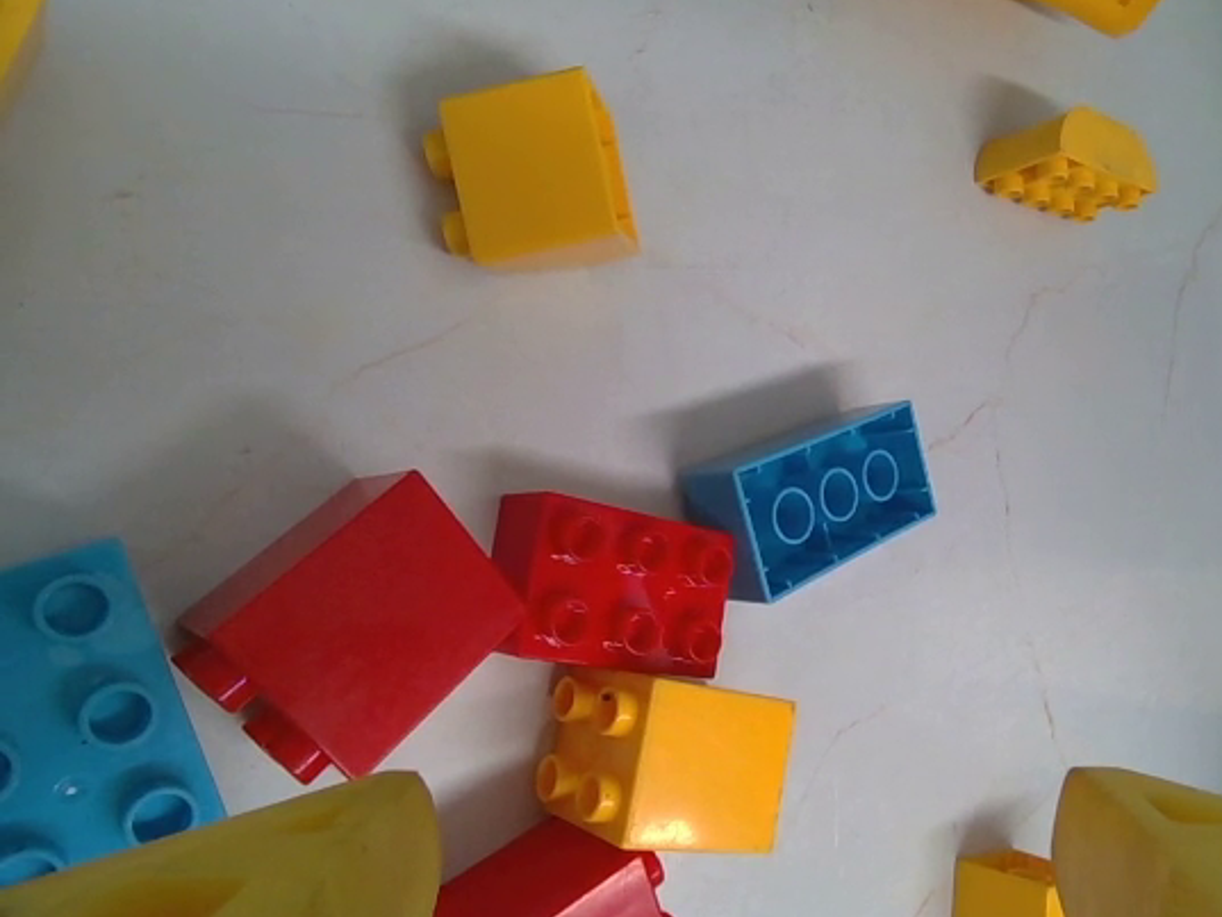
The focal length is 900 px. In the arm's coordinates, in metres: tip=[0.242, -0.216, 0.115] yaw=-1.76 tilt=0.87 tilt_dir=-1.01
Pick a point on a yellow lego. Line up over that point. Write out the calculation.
Yellow lego: pixel (665, 763)
Where the gripper would land: (397, 711)
Error right in the picture ≈ 0.040 m
Error up in the picture ≈ -0.011 m
Picture right, in the arm's axes = (cos(yaw), sin(yaw)) = (cos(-1.76), sin(-1.76)) = (-0.188, -0.982)
Picture up, in the arm's axes = (-sin(yaw), cos(yaw)) = (0.982, -0.188)
Move = error right × picture right + error up × picture up = 0.040 × (-0.188, -0.982) + (-0.011) × (0.982, -0.188) = (-0.018, -0.037) m
Target = tip + move = (0.242, -0.216) + (-0.018, -0.037) = (0.224, -0.253) m
Length of the move = √((-0.018)² + (-0.037)²) = 0.041 m
Already lined up (within 0.02 m)? 0.041 ≥ 0.02, so no
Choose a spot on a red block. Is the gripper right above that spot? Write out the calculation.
Red block: pixel (351, 626)
Where the gripper would land: (397, 711)
Error right in the picture ≈ -0.019 m
Error up in the picture ≈ 0.018 m
Picture right, in the arm's axes = (cos(yaw), sin(yaw)) = (cos(-1.76), sin(-1.76)) = (-0.188, -0.982)
Picture up, in the arm's axes = (-sin(yaw), cos(yaw)) = (0.982, -0.188)
Move = error right × picture right + error up × picture up = -0.019 × (-0.188, -0.982) + 0.018 × (0.982, -0.188) = (0.021, 0.015) m
Target = tip + move = (0.242, -0.216) + (0.021, 0.015) = (0.263, -0.201) m
Length of the move = √(0.021² + 0.015²) = 0.026 m
Lined up (within 0.02 m)? 0.026 ≥ 0.02, so no
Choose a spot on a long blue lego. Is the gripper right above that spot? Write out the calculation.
Long blue lego: pixel (811, 497)
Where the gripper would land: (397, 711)
Error right in the picture ≈ 0.089 m
Error up in the picture ≈ 0.044 m
Picture right, in the arm's axes = (cos(yaw), sin(yaw)) = (cos(-1.76), sin(-1.76)) = (-0.188, -0.982)
Picture up, in the arm's axes = (-sin(yaw), cos(yaw)) = (0.982, -0.188)
Move = error right × picture right + error up × picture up = 0.089 × (-0.188, -0.982) + 0.044 × (0.982, -0.188) = (0.026, -0.096) m
Target = tip + move = (0.242, -0.216) + (0.026, -0.096) = (0.268, -0.312) m
Length of the move = √(0.026² + (-0.096)²) = 0.099 m
Lined up (within 0.02 m)? 0.099 ≥ 0.02, so no
